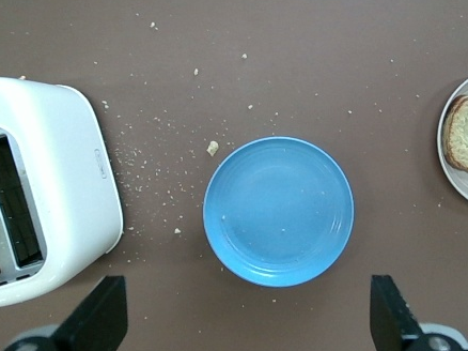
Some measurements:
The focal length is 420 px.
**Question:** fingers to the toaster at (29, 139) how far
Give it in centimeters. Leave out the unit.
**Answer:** 32.7

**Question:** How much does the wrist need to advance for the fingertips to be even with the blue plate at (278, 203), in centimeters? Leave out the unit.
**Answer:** 39.2

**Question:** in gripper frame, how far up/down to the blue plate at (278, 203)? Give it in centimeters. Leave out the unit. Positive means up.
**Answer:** -7.5

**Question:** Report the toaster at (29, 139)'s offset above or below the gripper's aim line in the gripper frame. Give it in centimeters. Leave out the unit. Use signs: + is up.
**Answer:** 3.1

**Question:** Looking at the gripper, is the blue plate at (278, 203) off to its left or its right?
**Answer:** right

